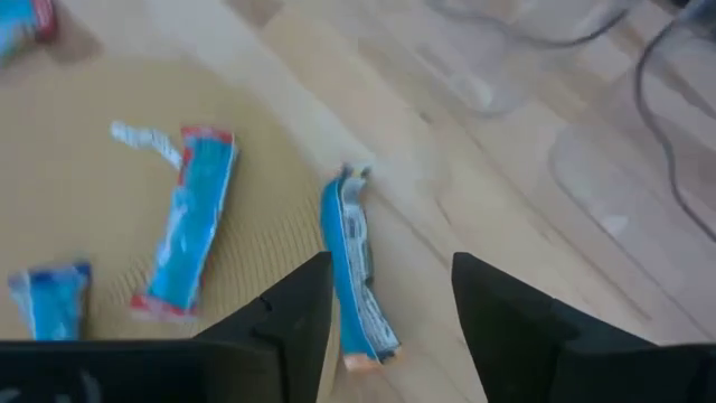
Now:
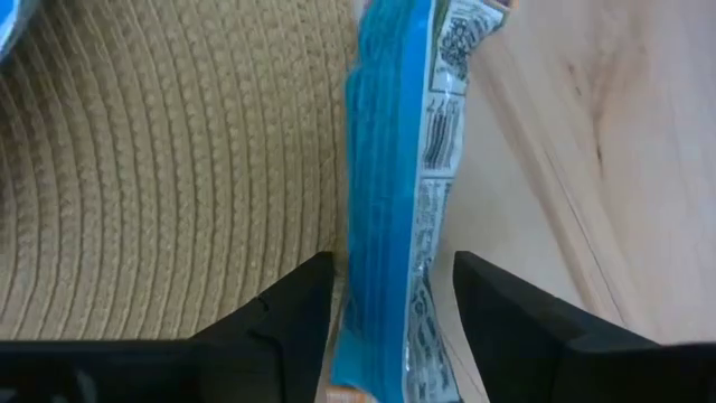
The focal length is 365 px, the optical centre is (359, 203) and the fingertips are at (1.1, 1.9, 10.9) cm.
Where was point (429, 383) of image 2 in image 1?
[379, 334]
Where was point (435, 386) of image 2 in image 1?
[383, 335]
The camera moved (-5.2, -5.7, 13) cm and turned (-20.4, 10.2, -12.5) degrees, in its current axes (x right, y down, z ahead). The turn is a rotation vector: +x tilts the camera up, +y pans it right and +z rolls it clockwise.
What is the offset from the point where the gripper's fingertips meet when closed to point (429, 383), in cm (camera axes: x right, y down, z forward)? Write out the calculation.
Match in image 1: (379, 334)
Lens distortion: small
With the camera's turn undone = (379, 334) rotated by (20.4, -10.2, 12.5) degrees = (301, 194)
Disparity in y = 194 − 383 = -189 px
Pixels from centre = 194 − 203 = -9 px
Depth = (focal length × move down − pixels from centre × move ahead) / disparity = (365 × (-5.7) − (-9) × 13) / (-189) = (-2080.5 − (-117)) / (-189) = -1963.5 / (-189) = 10.4 cm
Right of the camera = (x − centre x) × depth / focal length = (429 − 359) × 10.4 / 365 = 2.0 cm
Down from the camera = (y − centre y) × depth / focal length = (383 − 203) × 10.4 / 365 = 5.1 cm
Offset = (right, down, depth) − fingertips = (2.0, 5.1, 10.4) − (1.1, 1.9, 10.9) = (0.9, 3.2, -0.5) cm
Would the fingertips close on that exact spot? no
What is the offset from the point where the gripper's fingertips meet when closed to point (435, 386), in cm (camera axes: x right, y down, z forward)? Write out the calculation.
Match in image 1: (383, 335)
Lens distortion: small
With the camera's turn undone = (383, 335) rotated by (20.4, -10.2, 12.5) degrees = (304, 196)
Disparity in y = 196 − 386 = -190 px
Pixels from centre = 196 − 203 = -7 px
Depth = (focal length × move down − pixels from centre × move ahead) / disparity = (365 × (-5.7) − (-7) × 13) / (-190) = (-2080.5 − (-91)) / (-190) = -1989.5 / (-190) = 10.5 cm
Right of the camera = (x − centre x) × depth / focal length = (435 − 359) × 10.5 / 365 = 2.2 cm
Down from the camera = (y − centre y) × depth / focal length = (386 − 203) × 10.5 / 365 = 5.3 cm
Offset = (right, down, depth) − fingertips = (2.2, 5.3, 10.5) − (1.1, 1.9, 10.9) = (1.1, 3.4, -0.4) cm
Would the fingertips close on that exact spot? no
